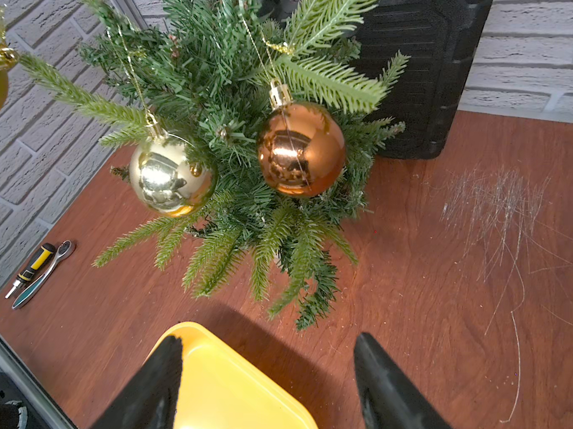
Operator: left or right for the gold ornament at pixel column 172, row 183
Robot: left
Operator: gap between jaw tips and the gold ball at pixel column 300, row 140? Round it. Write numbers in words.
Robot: nine centimetres
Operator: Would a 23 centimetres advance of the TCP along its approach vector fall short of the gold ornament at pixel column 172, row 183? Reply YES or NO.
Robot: NO
